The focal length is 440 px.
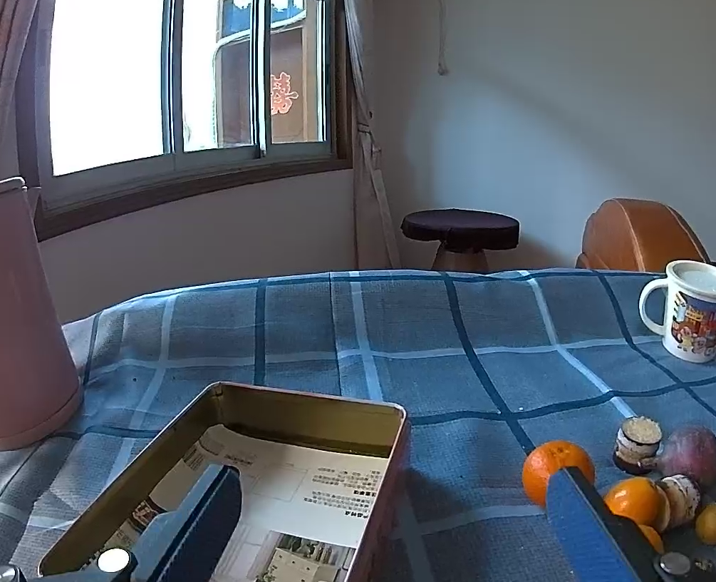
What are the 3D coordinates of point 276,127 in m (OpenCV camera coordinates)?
(-0.411, -0.818, 2.051)

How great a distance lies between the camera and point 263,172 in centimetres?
181.3

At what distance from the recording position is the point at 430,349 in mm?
431

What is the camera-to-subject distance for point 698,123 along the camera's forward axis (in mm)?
1815

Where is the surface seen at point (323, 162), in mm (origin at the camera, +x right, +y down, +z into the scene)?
(-185, -680, 2243)

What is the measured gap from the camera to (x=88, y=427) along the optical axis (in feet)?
1.06

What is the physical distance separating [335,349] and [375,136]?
2322mm

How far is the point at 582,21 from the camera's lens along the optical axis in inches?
76.82

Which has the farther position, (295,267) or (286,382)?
(295,267)

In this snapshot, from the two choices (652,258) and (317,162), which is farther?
(317,162)

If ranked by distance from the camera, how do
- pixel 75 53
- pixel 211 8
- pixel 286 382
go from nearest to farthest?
pixel 286 382, pixel 75 53, pixel 211 8

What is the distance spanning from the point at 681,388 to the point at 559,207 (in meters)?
2.29

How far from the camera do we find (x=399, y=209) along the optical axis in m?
2.82

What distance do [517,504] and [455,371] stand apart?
0.565 feet

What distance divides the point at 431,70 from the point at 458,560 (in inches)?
107.87

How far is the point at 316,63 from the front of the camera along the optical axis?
224.2cm

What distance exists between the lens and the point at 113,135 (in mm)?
1212

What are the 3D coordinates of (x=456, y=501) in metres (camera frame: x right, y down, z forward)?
(0.060, 0.129, 0.243)

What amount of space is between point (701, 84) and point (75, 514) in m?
2.95

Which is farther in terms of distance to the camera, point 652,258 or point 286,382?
point 652,258

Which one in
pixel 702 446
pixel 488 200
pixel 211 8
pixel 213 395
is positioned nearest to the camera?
pixel 702 446

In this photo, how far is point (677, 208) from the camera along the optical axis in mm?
2028

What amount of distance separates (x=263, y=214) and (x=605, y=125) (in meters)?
1.92
